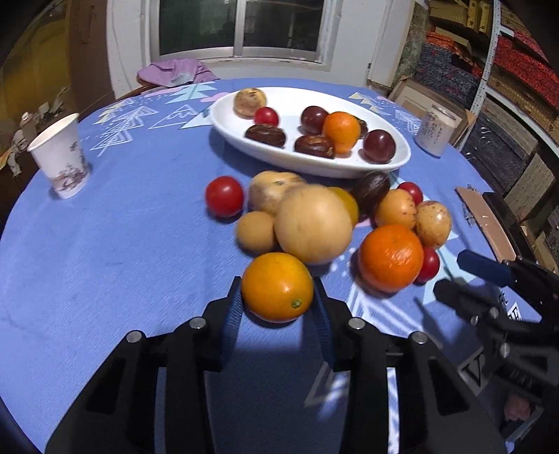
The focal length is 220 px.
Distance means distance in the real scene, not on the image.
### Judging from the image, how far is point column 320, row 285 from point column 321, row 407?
71 millimeters

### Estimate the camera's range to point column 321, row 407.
86 millimeters

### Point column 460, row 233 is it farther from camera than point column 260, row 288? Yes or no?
Yes

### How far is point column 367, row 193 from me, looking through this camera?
152 millimeters

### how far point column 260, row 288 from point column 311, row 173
118 millimeters

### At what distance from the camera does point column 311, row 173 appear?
179 millimeters

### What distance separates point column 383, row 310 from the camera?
126 millimeters

